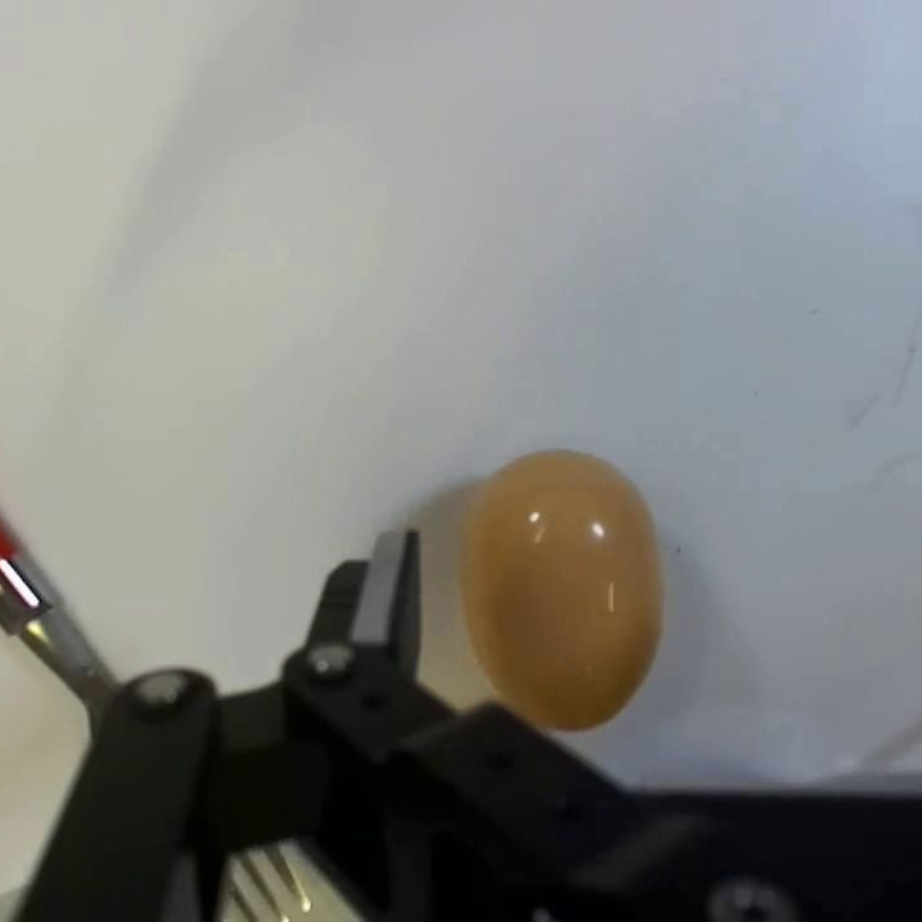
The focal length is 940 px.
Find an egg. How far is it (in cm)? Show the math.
Position in the image: (560, 589)
Edges: (548, 450), (576, 731)
Size in the image = √((576 − 548)² + (731 − 450)²) = 282 px
Physical size ≈ 5.8 cm
Depth = focal length × physical size / size in the image = 940 × 5.8 / 282 = 19.3 cm
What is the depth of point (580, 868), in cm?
7.8
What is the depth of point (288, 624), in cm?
22.9
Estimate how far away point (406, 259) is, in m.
0.22
